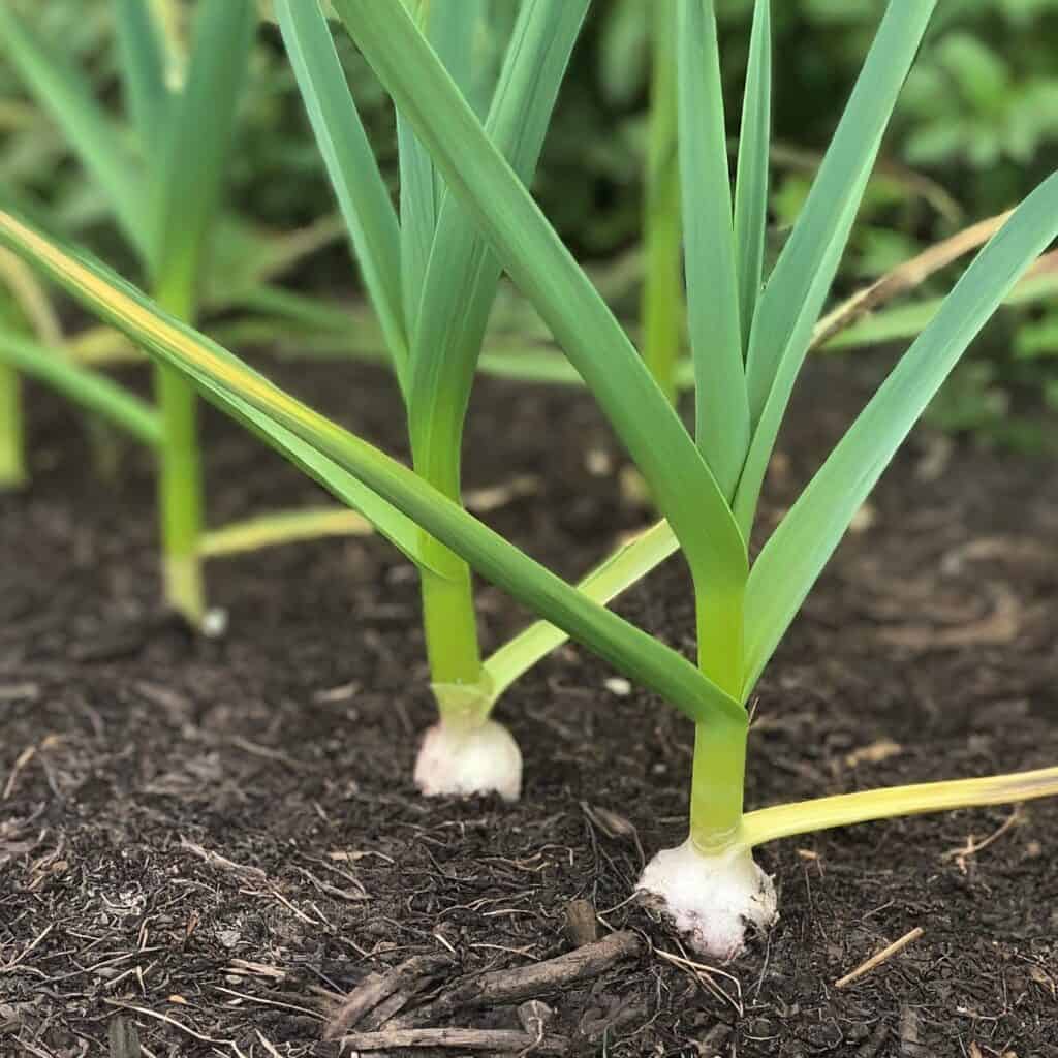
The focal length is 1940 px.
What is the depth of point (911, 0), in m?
0.557
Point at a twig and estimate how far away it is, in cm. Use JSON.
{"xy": [530, 978], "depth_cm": 58.1}
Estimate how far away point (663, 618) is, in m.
0.757
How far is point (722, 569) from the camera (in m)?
0.565
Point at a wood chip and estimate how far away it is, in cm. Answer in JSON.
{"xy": [879, 958], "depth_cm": 60.4}
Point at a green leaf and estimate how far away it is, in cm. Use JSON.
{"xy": [282, 530], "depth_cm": 85.4}
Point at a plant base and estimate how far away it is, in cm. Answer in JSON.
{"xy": [710, 896], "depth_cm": 59.5}
